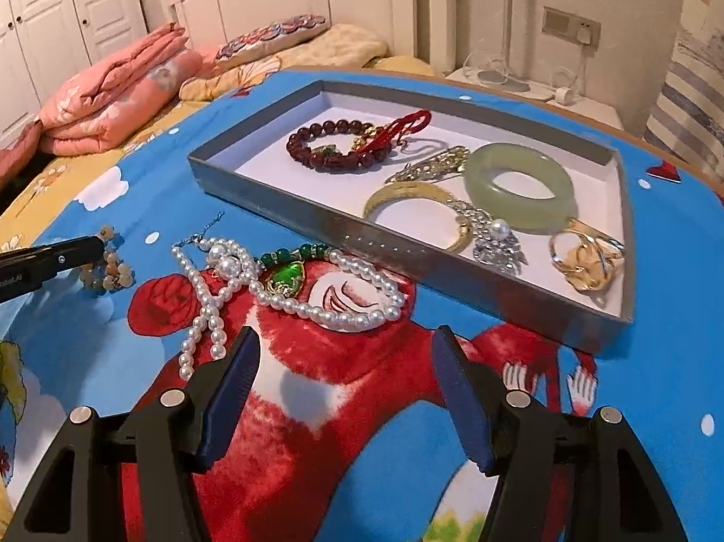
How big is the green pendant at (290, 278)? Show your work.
True size ≈ 1.8 cm
Opposite edges: (271, 274), (304, 282)
Apparent size = sqrt((304 - 271)^2 + (282 - 274)^2) = 34 px
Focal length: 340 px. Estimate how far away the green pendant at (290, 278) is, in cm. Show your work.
Depth = focal length * true size / apparent size = 340 * 1.8 / 34 = 18.0 cm
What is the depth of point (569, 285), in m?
0.15
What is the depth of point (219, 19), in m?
1.21
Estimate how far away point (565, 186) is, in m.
0.18
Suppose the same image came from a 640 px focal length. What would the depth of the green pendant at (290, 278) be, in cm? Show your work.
Depth = focal length * true size / apparent size = 640 * 1.8 / 34 = 33.9 cm
